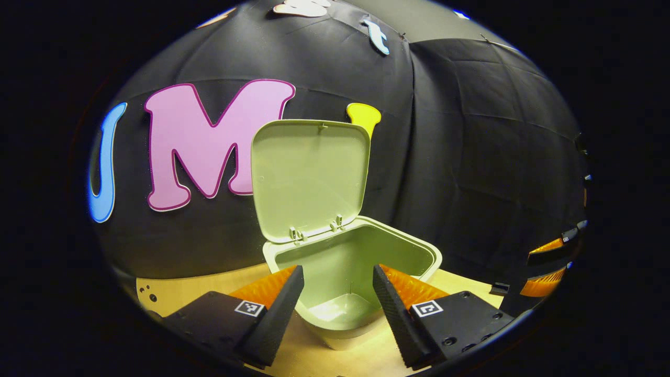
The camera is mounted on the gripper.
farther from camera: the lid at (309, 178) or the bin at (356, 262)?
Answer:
bin
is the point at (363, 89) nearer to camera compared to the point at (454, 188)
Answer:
Yes.
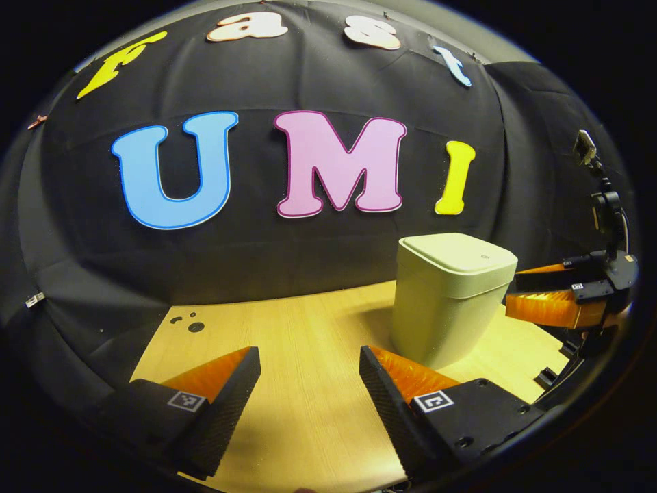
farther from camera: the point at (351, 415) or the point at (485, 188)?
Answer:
point at (485, 188)
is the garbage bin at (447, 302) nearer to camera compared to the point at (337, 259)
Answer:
Yes.
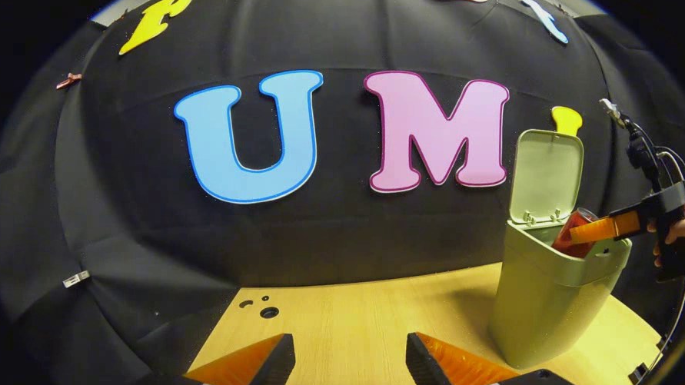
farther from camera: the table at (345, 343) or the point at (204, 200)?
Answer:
point at (204, 200)
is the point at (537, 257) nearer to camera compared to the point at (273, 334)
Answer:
Yes.
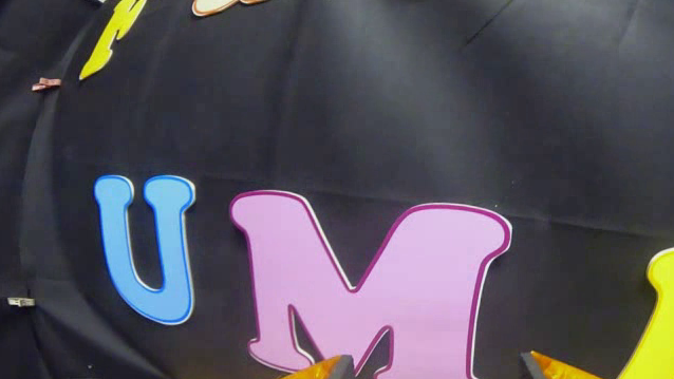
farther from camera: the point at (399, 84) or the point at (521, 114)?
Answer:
point at (399, 84)
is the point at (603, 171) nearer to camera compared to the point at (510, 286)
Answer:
Yes.
